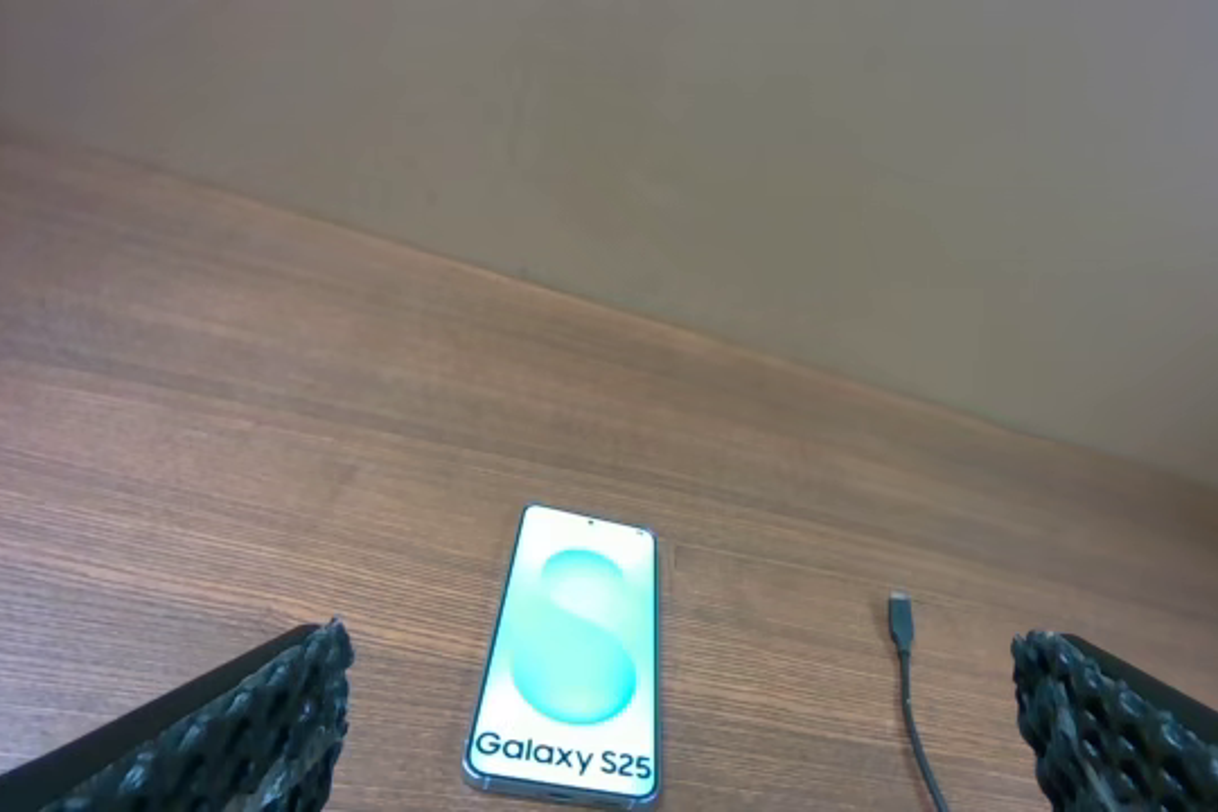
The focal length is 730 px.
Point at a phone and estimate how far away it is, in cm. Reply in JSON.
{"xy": [562, 745], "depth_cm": 26.3}
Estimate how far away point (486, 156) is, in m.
0.557
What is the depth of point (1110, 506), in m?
0.633
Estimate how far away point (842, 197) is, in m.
0.589
